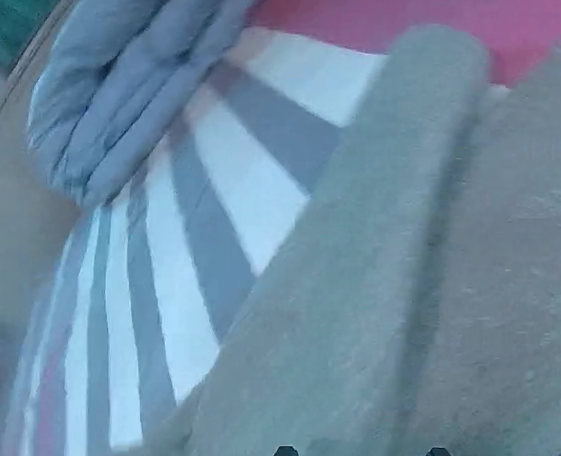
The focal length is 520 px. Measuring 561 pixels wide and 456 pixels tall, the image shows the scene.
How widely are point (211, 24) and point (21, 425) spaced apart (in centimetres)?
77.2

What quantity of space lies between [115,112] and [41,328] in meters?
0.499

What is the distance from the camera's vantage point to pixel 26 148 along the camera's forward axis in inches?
63.12

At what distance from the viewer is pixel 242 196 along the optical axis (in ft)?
1.479

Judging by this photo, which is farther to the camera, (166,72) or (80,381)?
(166,72)

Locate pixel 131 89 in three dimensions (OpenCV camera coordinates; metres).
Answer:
(-0.257, -0.243, 0.840)

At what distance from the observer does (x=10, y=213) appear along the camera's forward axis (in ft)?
5.399

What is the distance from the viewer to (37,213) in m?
1.664

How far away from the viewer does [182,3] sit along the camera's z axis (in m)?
0.795

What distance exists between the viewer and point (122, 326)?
555 mm

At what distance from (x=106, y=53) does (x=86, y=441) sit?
61.2 centimetres

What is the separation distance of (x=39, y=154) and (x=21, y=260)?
985 mm

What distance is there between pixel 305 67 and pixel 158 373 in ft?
1.037

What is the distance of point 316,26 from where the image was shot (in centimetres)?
54.5

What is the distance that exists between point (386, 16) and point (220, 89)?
0.334m

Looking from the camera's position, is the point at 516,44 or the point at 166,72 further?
the point at 166,72

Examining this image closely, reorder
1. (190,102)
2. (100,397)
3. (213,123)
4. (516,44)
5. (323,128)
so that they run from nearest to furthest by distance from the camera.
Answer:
(516,44)
(323,128)
(100,397)
(213,123)
(190,102)

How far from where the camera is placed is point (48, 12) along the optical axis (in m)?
1.541

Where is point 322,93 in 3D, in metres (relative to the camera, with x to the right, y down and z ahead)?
(0.032, -0.116, 0.432)

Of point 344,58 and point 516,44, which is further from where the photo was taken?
point 344,58

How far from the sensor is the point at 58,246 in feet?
5.649

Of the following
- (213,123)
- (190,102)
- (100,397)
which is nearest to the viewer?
(100,397)

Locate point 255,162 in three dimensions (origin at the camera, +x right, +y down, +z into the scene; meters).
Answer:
(-0.024, -0.060, 0.469)
